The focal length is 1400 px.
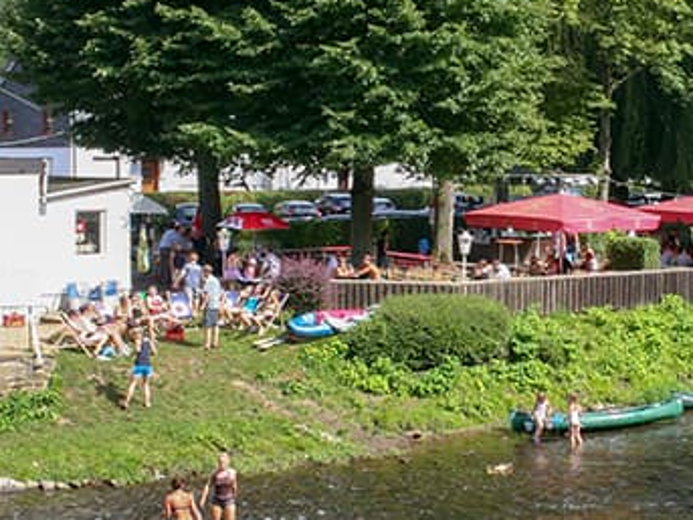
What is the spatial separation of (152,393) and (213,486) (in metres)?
6.90

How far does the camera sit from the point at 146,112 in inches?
1609

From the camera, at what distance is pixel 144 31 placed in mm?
38517

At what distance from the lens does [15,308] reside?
3190cm

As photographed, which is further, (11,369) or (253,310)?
(253,310)

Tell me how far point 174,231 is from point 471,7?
41.1 feet

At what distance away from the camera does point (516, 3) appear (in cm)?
3763

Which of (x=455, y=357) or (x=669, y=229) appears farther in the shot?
(x=669, y=229)

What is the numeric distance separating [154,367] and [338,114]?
8.26 metres

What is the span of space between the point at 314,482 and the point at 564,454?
220 inches

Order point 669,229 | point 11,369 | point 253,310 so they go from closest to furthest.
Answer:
point 11,369 < point 253,310 < point 669,229

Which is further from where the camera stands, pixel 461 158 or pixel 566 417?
pixel 461 158

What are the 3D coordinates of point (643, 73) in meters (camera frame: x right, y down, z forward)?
(12.99, -8.17, 60.46)

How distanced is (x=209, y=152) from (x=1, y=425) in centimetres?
1380

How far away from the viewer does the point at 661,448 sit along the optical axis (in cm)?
2972

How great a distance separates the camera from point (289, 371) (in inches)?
1262

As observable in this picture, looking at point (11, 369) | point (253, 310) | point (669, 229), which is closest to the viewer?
point (11, 369)

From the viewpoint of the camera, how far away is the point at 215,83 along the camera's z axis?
124 feet

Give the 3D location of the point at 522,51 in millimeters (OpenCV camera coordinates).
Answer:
(4821, -5729, 38263)

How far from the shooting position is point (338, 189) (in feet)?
243

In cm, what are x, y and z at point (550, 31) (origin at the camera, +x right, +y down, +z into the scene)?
(706, -793, 4815)

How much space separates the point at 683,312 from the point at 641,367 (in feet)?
11.0

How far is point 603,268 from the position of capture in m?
41.6
